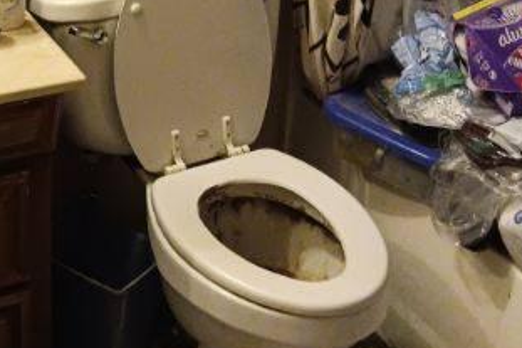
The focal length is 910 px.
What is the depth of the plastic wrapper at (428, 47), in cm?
176.8
